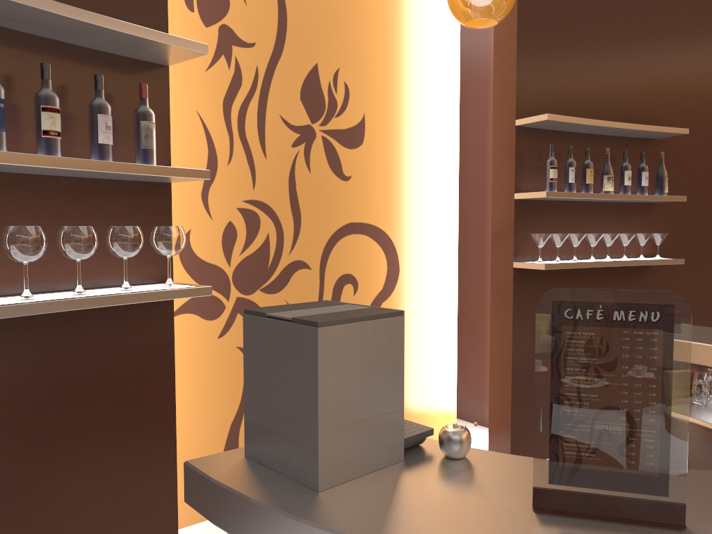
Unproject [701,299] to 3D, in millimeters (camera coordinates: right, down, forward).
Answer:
(2555, 239, 4554)

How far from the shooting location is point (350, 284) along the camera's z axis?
13.1 ft

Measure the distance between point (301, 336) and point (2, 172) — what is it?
4.18 ft

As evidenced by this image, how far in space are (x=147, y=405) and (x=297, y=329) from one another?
1.36 metres

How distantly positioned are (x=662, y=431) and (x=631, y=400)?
72 mm

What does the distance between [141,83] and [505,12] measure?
152 cm

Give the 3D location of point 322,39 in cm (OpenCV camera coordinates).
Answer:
(-21, -138, 375)

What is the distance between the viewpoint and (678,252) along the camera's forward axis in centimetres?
446

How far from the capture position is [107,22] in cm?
191

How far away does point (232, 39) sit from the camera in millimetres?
3377

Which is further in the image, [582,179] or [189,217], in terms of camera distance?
[582,179]

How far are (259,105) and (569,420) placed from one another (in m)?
2.82

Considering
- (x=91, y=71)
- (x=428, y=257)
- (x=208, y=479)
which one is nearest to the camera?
(x=208, y=479)

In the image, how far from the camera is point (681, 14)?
434 centimetres

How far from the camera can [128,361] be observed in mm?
2292

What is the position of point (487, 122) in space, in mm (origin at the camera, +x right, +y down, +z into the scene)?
(1042, -1140, 4874)

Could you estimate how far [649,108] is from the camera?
4282 millimetres

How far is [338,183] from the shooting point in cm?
388

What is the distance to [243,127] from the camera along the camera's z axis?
11.3 ft

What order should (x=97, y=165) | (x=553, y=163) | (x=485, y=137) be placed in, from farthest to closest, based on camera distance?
(x=485, y=137) > (x=553, y=163) > (x=97, y=165)

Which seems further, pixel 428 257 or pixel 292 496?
pixel 428 257

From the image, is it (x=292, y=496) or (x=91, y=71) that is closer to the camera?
(x=292, y=496)

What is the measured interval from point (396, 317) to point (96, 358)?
133 centimetres
